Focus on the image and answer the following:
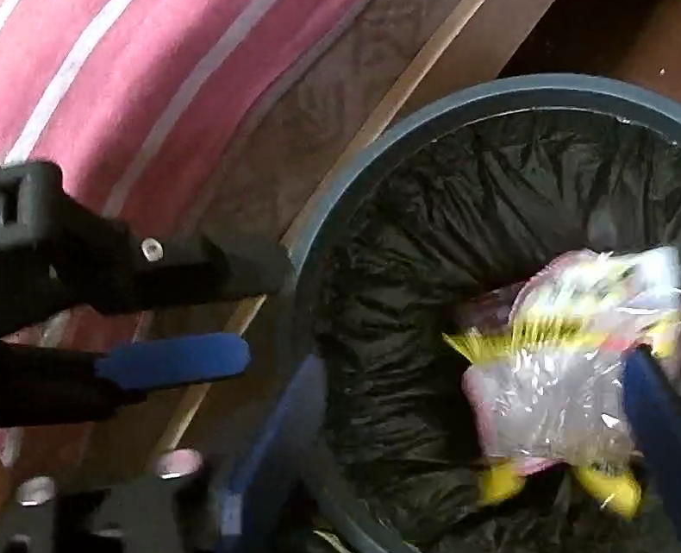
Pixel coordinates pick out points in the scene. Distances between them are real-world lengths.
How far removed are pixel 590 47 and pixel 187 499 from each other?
65.5cm

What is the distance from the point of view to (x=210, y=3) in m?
0.240

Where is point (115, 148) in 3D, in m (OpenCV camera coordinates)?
(-0.118, -0.060, 0.250)

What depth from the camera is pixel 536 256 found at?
1.338 ft

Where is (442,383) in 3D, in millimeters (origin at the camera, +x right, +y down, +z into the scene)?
(76, 83, 401)

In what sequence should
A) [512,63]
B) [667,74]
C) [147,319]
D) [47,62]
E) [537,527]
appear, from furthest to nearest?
[512,63] > [667,74] > [147,319] > [537,527] > [47,62]

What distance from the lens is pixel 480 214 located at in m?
0.353

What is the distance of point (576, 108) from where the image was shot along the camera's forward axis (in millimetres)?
250

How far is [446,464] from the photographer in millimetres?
329

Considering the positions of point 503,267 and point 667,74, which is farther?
point 667,74

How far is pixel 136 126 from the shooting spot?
25.1 cm

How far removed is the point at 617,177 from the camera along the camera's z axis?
28.5 cm

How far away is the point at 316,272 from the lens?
29.8cm

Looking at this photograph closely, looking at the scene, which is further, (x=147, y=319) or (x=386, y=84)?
(x=386, y=84)

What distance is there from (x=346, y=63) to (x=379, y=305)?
0.516 ft

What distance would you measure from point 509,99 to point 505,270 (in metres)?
0.180

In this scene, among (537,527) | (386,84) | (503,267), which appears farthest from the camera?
(503,267)

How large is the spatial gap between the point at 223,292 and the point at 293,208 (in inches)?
9.14

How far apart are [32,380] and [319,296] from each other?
168mm

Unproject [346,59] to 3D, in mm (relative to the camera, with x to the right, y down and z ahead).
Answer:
(-1, -138, 322)

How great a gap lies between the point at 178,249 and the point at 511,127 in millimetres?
219

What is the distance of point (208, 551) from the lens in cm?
7.3

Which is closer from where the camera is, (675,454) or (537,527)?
(675,454)
